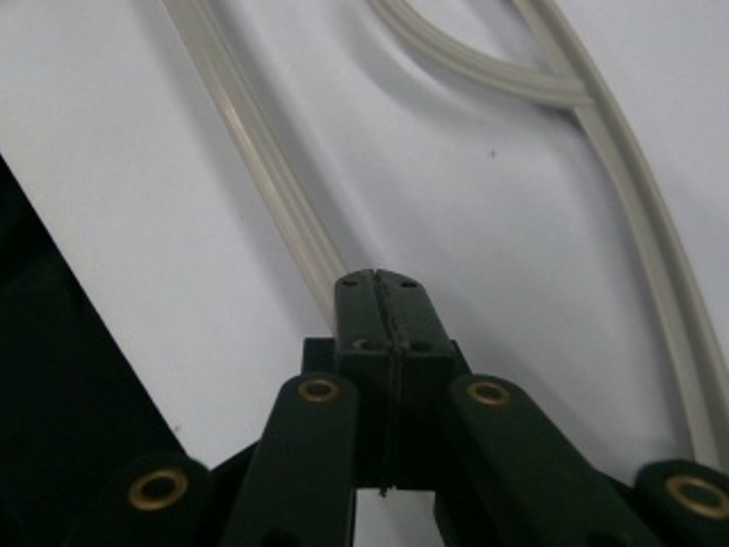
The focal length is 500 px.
Q: Which has the larger distance to the camera, the bar seen at x=263, y=172 or pixel x=112, y=37?
A: pixel x=112, y=37
Q: depth from camera for pixel x=436, y=117
Give it in m.
A: 0.154
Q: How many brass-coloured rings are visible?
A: Four rings
Q: From where this photo was taken, how far away is pixel x=604, y=121? Give it in m.
A: 0.148
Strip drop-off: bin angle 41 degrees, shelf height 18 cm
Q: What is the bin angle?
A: 41 degrees
Q: What's the camera's distance to pixel x=379, y=142? Give it in m.
A: 0.153
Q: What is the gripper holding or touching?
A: Its closed jaws overlap a pale, see-through strip in view, but it isn't clear whether they are gripping it.
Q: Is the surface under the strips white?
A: Yes, the surface is white.
